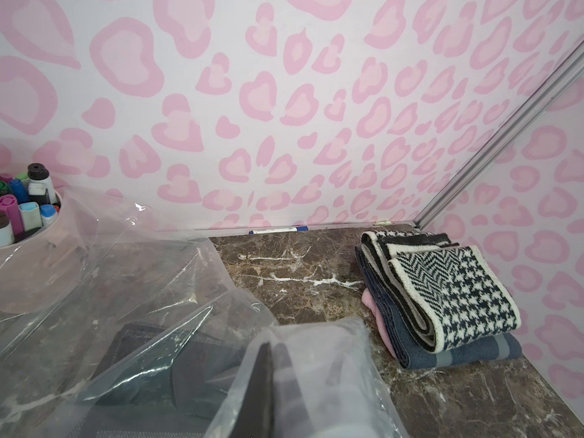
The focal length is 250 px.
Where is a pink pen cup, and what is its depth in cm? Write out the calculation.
Location: (8, 206)
Endpoints: (5, 194), (15, 235)
Size in the image = sqrt((15 - 5)^2 + (235 - 194)^2) = 42 px
Real size: about 3.7 cm
Depth = focal length * real size / size in the image = 250 * 3.7 / 42 = 22.0 cm
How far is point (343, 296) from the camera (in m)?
0.47
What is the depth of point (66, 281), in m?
0.30
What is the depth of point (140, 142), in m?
0.33
